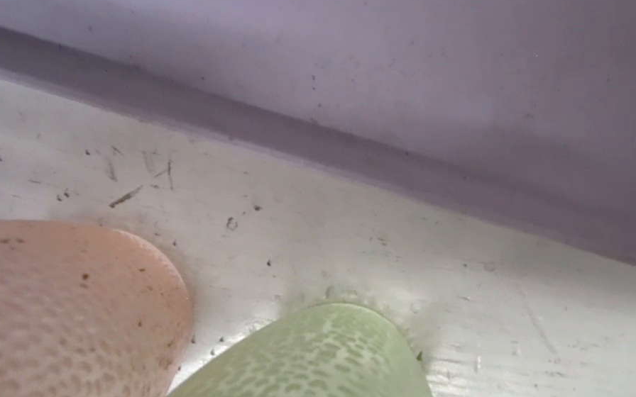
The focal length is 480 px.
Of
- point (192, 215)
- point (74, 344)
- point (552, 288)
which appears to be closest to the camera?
point (74, 344)

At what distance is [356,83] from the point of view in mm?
134

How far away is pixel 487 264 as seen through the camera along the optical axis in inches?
5.39

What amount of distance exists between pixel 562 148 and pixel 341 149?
6.1 centimetres

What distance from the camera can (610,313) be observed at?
0.130 metres

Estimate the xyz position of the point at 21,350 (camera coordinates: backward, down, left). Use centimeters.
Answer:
(-9.8, 2.6, 4.9)

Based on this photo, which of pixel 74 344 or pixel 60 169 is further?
pixel 60 169

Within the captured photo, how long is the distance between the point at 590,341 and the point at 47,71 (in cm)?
16.4

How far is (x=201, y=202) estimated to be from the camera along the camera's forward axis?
154 mm

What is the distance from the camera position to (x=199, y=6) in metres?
0.140

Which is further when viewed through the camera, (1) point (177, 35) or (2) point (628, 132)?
(1) point (177, 35)

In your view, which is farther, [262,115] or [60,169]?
[60,169]

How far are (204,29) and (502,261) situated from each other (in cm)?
10.0

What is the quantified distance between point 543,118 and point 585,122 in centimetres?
1.2

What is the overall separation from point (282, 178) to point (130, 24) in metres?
0.051

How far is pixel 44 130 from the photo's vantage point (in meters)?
0.161

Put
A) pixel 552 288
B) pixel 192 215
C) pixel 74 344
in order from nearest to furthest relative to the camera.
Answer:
pixel 74 344 → pixel 552 288 → pixel 192 215

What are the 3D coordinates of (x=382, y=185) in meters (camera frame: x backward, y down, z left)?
(-0.126, -0.003, -0.018)

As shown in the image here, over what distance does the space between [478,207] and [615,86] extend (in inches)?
1.90

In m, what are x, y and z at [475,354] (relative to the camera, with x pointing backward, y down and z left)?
(-0.142, 0.047, -0.050)

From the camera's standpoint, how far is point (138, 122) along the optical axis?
15.4cm

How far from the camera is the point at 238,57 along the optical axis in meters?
0.140

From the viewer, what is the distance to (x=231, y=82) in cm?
14.2
